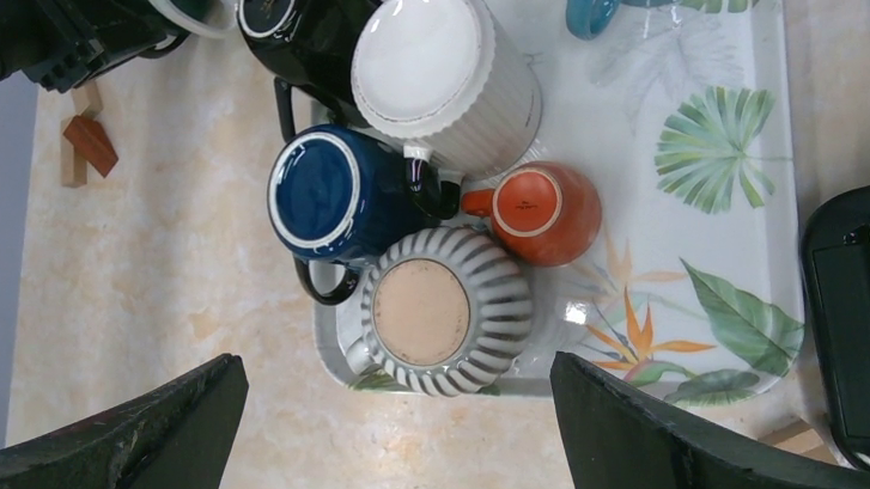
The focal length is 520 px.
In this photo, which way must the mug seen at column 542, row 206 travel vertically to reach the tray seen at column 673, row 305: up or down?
Down
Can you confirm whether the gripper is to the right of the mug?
No
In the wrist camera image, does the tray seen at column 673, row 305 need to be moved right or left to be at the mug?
Left
